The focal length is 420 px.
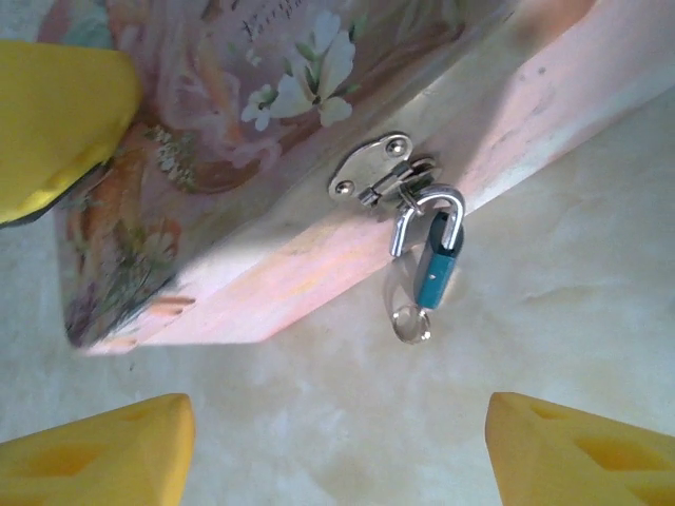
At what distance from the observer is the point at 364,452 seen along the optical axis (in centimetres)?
16.8

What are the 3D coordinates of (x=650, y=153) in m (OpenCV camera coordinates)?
(0.100, -0.033, 0.131)

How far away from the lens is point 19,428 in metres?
0.33

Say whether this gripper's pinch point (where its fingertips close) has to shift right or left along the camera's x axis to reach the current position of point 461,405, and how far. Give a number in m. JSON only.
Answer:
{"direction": "right", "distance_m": 0.044}

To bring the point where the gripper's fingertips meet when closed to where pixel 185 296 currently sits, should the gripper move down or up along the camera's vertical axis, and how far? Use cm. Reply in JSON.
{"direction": "up", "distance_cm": 2.4}

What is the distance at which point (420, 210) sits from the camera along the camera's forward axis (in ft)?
0.37

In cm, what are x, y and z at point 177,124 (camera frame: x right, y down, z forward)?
(-5.0, -4.1, 12.8)

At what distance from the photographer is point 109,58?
128 mm

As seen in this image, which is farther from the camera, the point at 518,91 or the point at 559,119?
the point at 559,119

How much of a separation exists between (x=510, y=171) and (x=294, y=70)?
7.9cm

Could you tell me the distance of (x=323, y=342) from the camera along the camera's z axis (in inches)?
7.35

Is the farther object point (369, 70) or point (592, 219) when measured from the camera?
point (592, 219)

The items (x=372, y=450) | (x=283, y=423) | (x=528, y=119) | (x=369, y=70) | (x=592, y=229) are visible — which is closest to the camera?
(x=369, y=70)

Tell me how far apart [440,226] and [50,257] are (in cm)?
35.1

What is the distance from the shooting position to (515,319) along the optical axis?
0.14 metres

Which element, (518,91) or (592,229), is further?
(592,229)

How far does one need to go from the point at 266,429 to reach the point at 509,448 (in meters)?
0.14

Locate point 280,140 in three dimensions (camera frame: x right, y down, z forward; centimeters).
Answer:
(-1.4, -2.9, 10.2)

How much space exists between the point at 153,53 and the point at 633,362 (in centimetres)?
18.7

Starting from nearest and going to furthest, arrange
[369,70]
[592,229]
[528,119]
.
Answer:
[369,70], [528,119], [592,229]

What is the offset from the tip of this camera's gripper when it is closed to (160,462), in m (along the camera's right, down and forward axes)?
(-0.034, 0.004, -0.015)

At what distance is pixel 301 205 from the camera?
0.10 m

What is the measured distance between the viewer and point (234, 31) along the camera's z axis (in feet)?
0.39

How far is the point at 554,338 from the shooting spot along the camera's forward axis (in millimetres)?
138

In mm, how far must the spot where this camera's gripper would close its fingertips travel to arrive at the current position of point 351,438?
88

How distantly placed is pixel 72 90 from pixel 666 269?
0.622 feet

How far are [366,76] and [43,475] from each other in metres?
0.09
